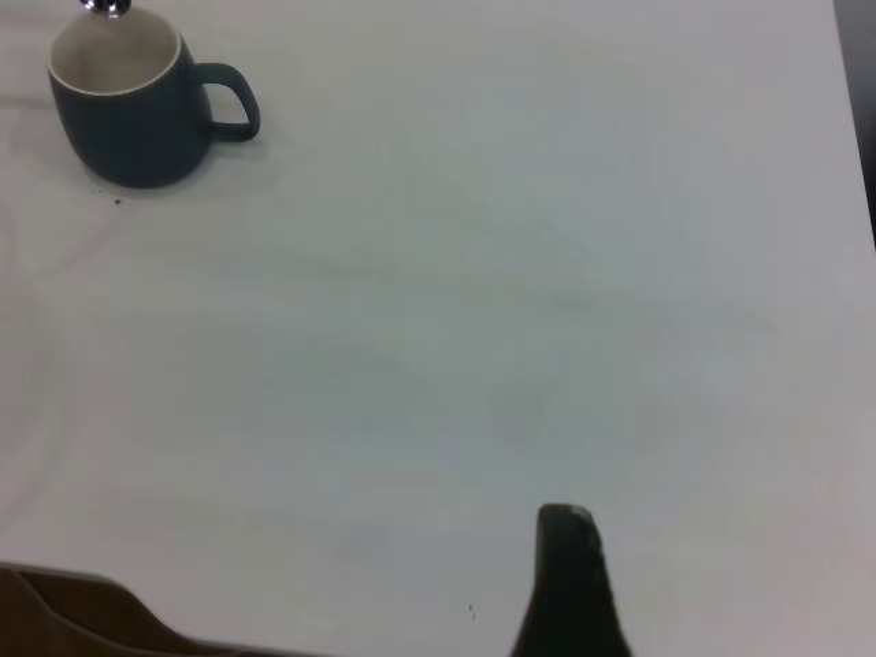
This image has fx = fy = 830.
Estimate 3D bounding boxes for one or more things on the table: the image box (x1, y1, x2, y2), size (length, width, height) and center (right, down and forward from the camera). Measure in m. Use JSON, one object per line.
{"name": "dark blue mug", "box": [48, 8, 260, 188], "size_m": [0.114, 0.065, 0.096], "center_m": [-0.180, -0.143, 0.548]}

